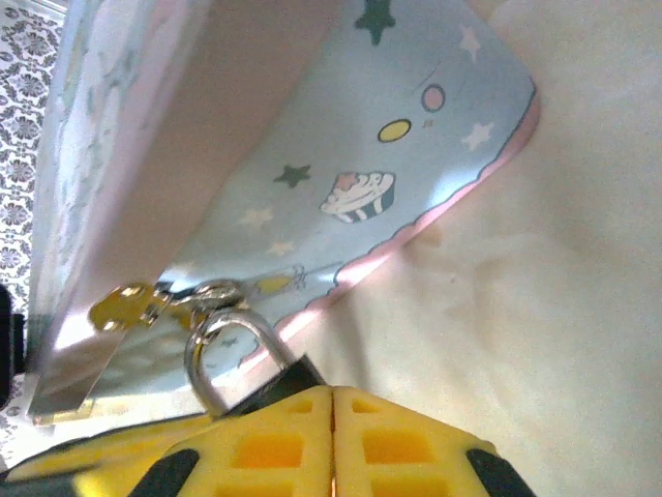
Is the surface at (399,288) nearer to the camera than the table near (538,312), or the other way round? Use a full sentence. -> Looking at the table near (538,312) and the surface at (399,288), the camera sits closer to the table near (538,312).
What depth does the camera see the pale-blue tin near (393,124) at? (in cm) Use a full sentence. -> The pale-blue tin near (393,124) is at a depth of 7.3 cm.
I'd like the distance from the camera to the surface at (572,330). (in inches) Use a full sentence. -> Looking through the camera, the surface at (572,330) is about 3.1 in away.
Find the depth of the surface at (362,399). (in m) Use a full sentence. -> Relative to the camera, the surface at (362,399) sits at a depth of 0.083 m.
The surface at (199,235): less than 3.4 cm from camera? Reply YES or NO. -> NO
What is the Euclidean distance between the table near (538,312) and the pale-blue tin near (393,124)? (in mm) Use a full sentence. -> The direct distance between the table near (538,312) and the pale-blue tin near (393,124) works out to 49 mm.
